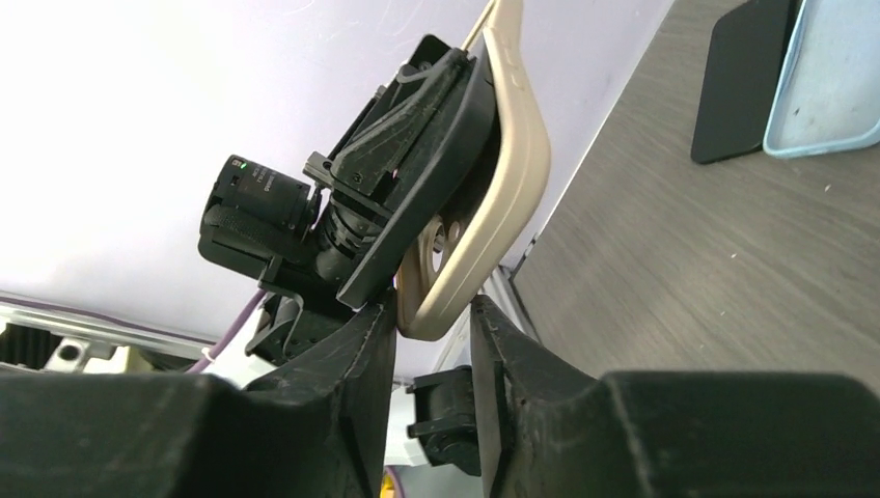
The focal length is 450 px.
Operator: If this photo were printed on thin paper, held up to a light and viewed from the back, on which side would the blue case at (x=823, y=121) be: right or left?
Robot: left
Operator: If the robot grabbed at the view's centre and missed the blue case at (x=823, y=121), on which side of the blue case at (x=823, y=121) did that attempt land, left or right?
Robot: left
